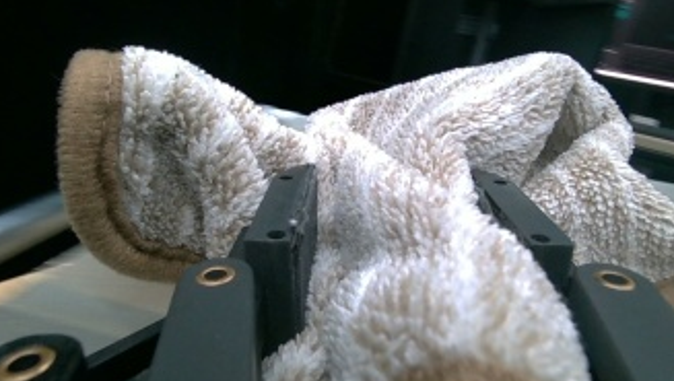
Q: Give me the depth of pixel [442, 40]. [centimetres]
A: 147
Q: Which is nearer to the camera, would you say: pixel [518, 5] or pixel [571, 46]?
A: pixel [571, 46]
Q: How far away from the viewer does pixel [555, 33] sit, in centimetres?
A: 158
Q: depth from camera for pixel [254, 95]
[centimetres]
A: 147
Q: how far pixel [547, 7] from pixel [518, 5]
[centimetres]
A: 17
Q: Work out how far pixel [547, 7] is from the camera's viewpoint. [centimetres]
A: 165
